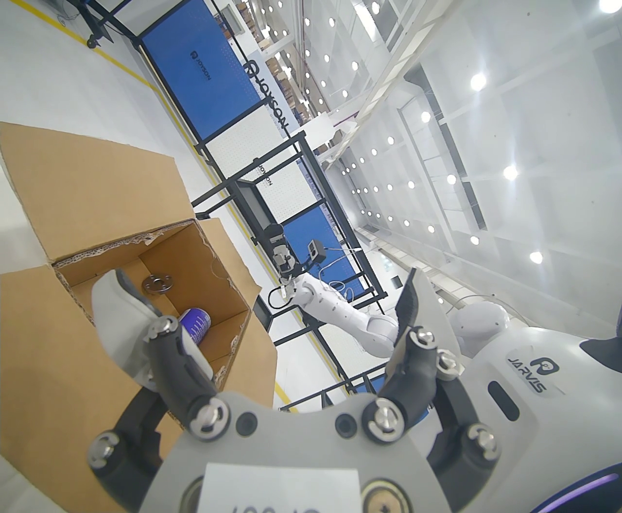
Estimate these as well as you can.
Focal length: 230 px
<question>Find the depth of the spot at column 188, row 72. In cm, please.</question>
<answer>About 266.9 cm.</answer>
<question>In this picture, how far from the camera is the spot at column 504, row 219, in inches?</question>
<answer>The spot at column 504, row 219 sits about 175.5 in away.</answer>
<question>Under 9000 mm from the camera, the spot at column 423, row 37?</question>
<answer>Yes.</answer>
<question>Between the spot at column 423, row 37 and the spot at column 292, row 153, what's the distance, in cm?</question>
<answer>Roughly 330.0 cm.</answer>
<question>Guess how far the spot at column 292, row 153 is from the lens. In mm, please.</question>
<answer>Depth: 2964 mm.</answer>
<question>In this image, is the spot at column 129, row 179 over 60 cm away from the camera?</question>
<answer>No.</answer>
